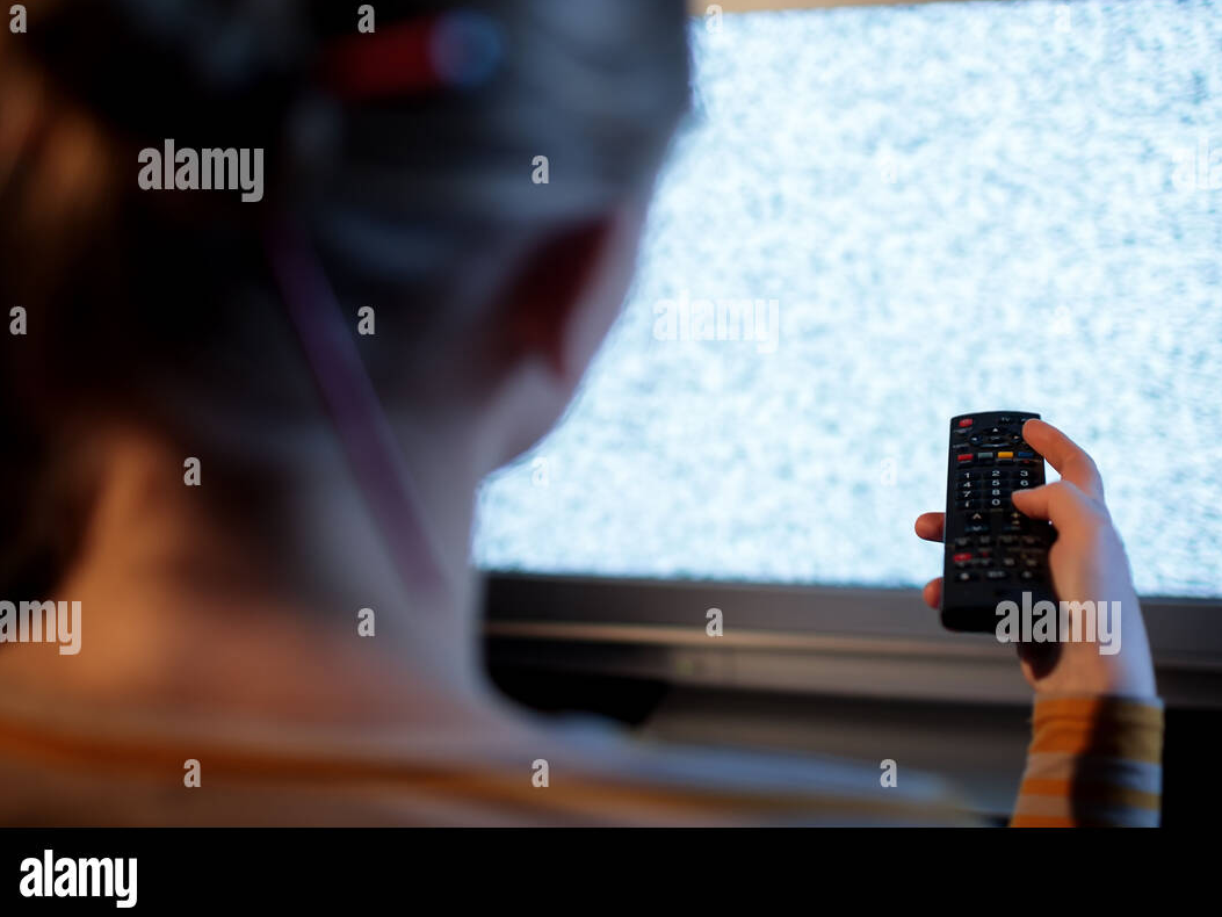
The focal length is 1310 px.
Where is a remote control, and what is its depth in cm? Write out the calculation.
Location: (991, 522)
Edges: (988, 629), (996, 410)
Apparent size = √((996 − 988)² + (629 − 410)²) = 219 px
Physical size ≈ 12.9 cm
Distance = focal length × physical size ÷ apparent size = 1310 × 12.9 ÷ 219 = 77.2 cm
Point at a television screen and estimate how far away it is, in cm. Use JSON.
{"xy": [1018, 284], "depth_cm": 84.0}
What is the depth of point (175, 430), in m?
0.555
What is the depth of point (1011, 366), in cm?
84.2
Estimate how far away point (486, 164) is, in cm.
55.4
